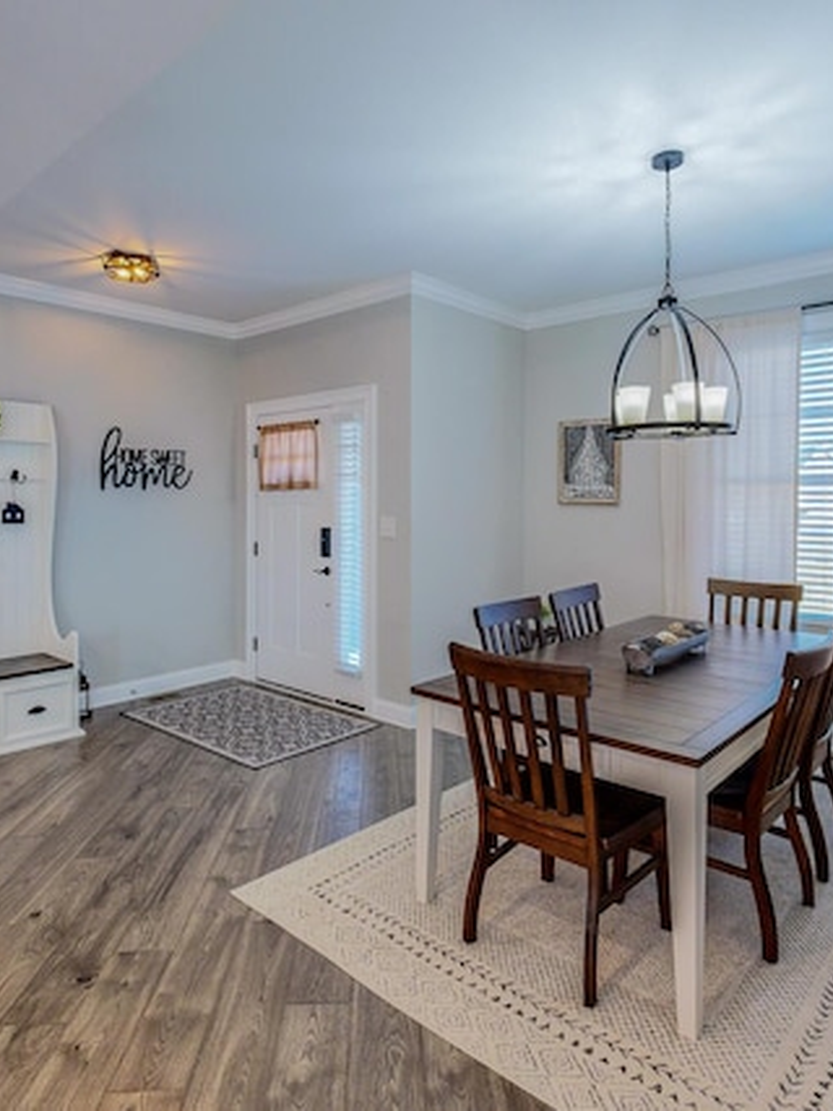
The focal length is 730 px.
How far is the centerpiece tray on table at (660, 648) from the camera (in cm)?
266.4
